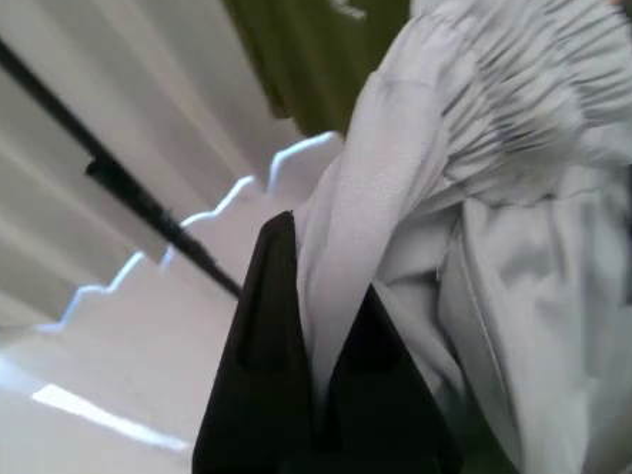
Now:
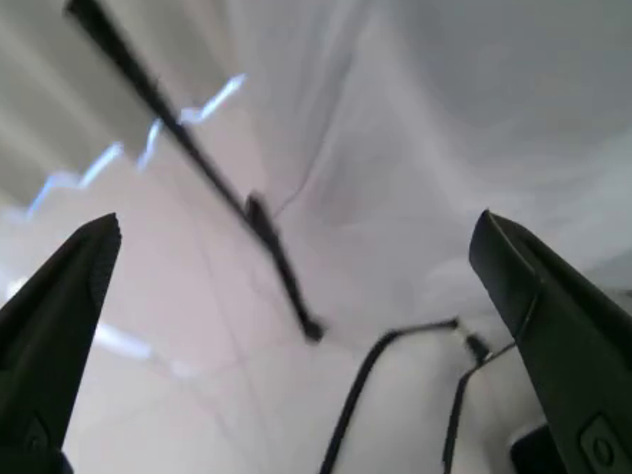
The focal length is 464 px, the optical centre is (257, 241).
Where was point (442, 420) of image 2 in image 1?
out of view
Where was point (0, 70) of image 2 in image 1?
[30, 199]
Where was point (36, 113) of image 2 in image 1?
[64, 231]
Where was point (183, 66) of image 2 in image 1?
[194, 172]
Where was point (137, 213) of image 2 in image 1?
[163, 313]
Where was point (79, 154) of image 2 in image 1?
[104, 266]
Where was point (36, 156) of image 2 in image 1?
[65, 269]
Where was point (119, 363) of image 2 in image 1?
[156, 468]
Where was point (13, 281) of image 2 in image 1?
[50, 392]
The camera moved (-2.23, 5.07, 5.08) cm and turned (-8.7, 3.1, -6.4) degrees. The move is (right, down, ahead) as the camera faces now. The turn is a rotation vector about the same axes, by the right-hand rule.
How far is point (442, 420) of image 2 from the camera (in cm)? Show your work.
In image 1: out of view, so can't triangulate
Depth ≈ 87.5 cm
